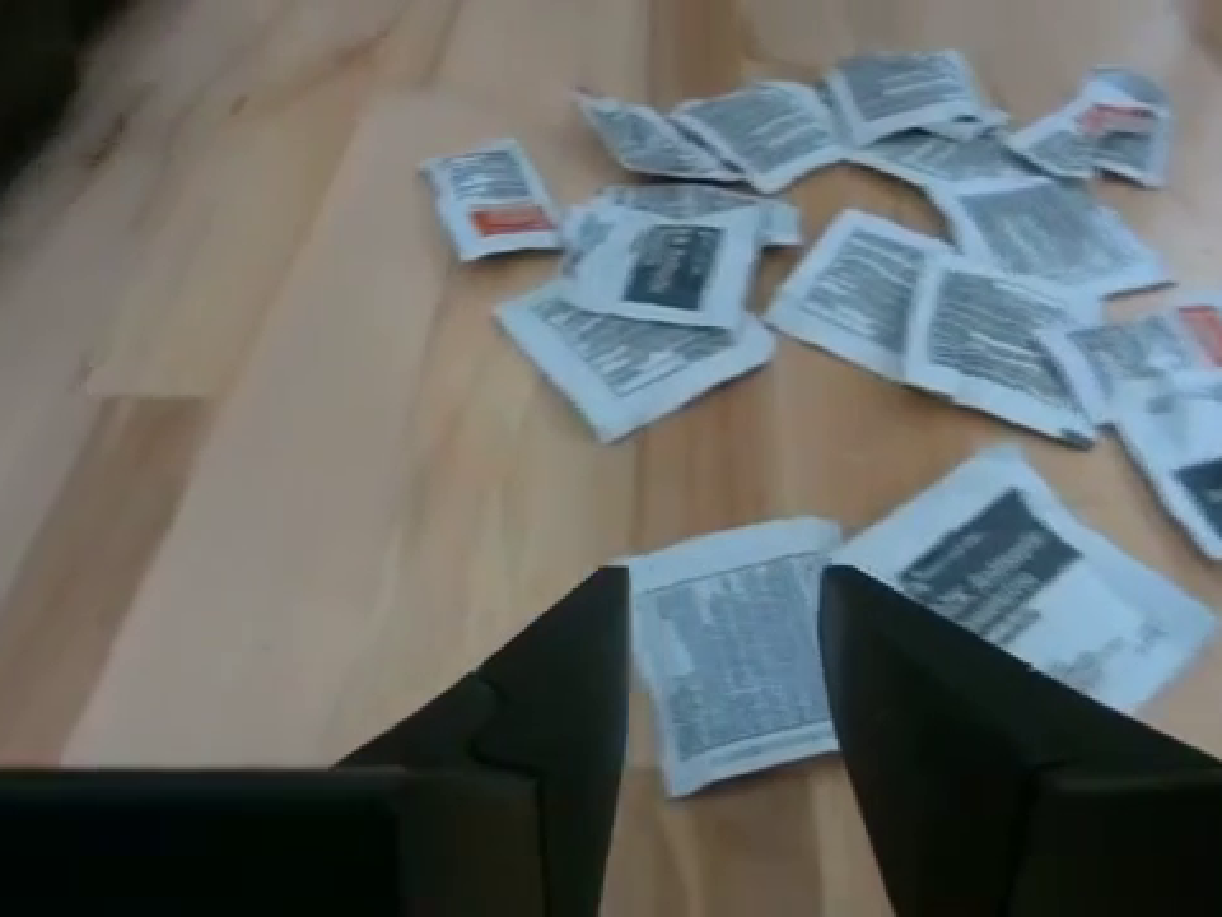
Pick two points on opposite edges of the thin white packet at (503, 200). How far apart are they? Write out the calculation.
Real size ≈ 3.4 cm
Edges: (441, 218), (547, 189)
Apparent size = √((547 - 441)² + (218 - 189)²) = 110 px
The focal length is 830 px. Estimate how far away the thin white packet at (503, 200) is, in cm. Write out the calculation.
Depth = focal length · real size / apparent size = 830 · 3.4 / 110 = 25.7 cm
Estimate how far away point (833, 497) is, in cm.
17.8
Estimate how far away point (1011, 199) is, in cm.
23.8
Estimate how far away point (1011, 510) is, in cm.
17.2
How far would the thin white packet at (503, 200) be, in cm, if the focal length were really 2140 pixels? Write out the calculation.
Depth = focal length · real size / apparent size = 2140 · 3.4 / 110 = 66.1 cm
